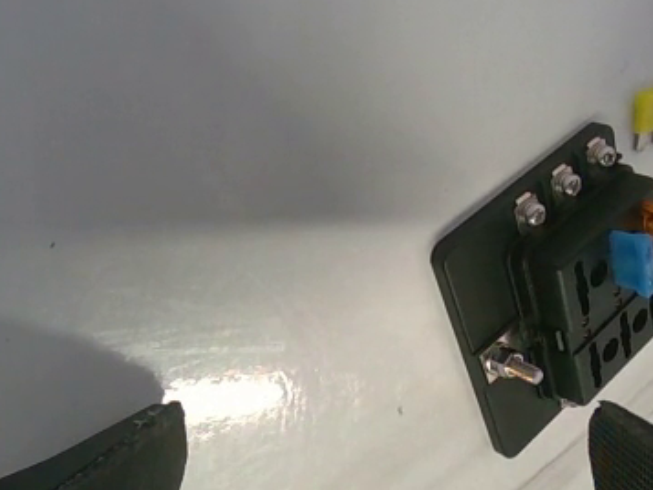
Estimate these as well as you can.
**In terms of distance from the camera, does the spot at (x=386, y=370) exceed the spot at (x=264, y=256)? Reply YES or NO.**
YES

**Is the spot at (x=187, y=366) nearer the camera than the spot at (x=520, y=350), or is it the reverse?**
spot at (x=187, y=366)

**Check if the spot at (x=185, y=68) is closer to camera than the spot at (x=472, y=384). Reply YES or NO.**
YES

